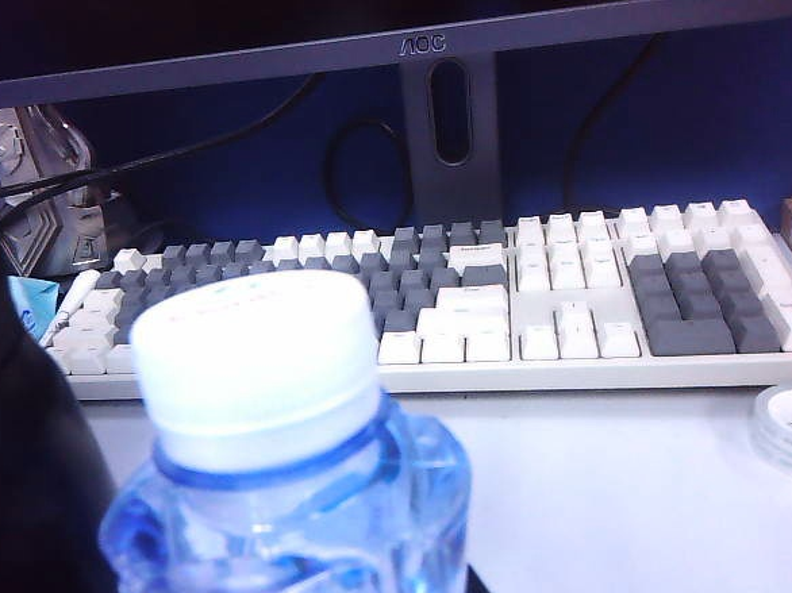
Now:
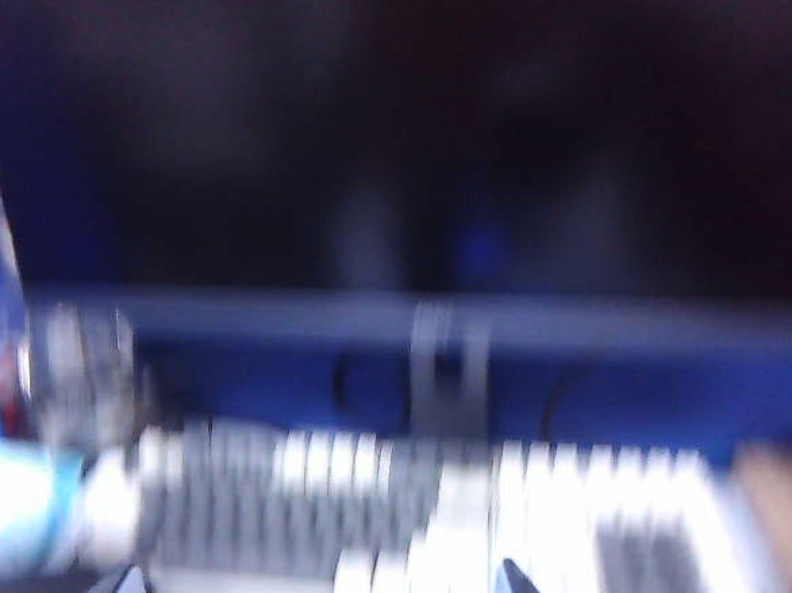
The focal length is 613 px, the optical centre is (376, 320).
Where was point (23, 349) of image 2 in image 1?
out of view
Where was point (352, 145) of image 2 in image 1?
out of view
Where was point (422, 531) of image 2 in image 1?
[432, 296]
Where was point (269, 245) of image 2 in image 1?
out of view
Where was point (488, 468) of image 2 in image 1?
[503, 229]
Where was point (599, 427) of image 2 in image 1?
[627, 191]
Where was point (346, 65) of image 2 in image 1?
out of view
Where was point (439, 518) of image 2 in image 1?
[451, 281]
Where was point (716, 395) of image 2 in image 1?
[764, 129]
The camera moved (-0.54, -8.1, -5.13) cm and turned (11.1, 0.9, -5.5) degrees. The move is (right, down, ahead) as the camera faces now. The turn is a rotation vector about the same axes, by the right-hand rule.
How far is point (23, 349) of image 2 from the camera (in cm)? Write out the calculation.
In image 1: out of view, so can't triangulate
Depth ≈ 55.0 cm
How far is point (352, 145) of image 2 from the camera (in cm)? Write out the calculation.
In image 1: out of view, so can't triangulate
Depth ≈ 37.0 cm
